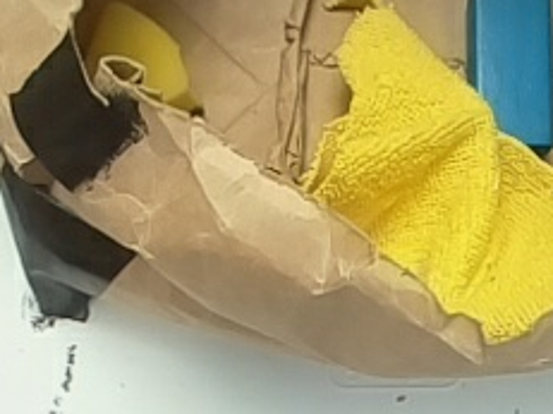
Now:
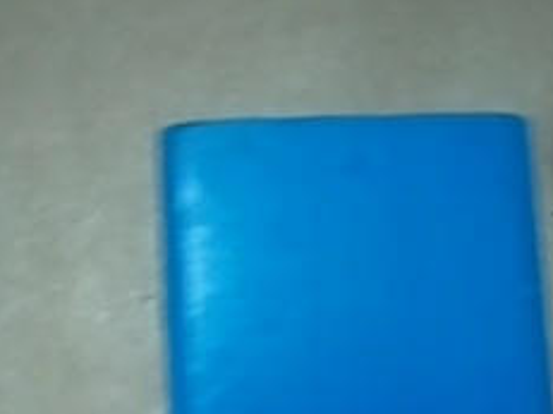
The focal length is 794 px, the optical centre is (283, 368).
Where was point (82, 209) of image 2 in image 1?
out of view
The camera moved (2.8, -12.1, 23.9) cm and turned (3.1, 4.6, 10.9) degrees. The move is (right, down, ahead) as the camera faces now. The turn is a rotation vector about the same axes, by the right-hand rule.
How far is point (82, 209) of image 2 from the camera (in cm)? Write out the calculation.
Match in image 1: out of view, so can't triangulate
Estimated depth ≈ 7.3 cm
